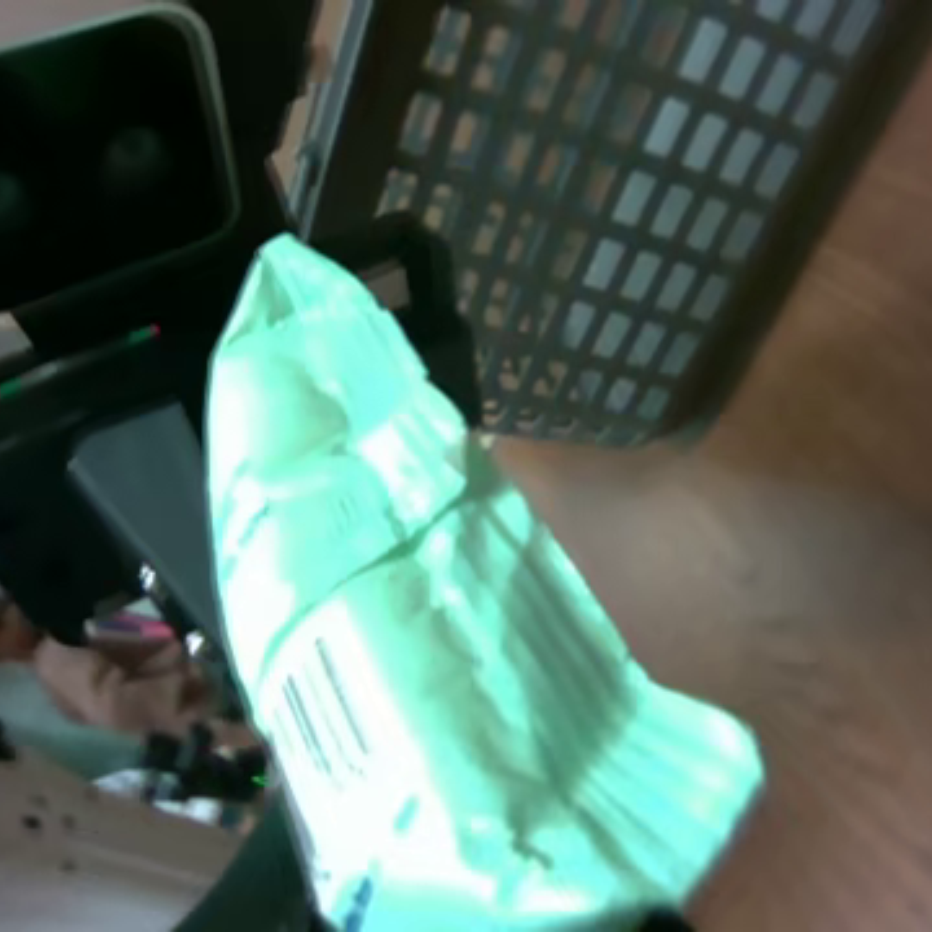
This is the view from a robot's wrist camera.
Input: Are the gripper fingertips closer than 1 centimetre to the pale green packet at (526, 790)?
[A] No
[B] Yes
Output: A
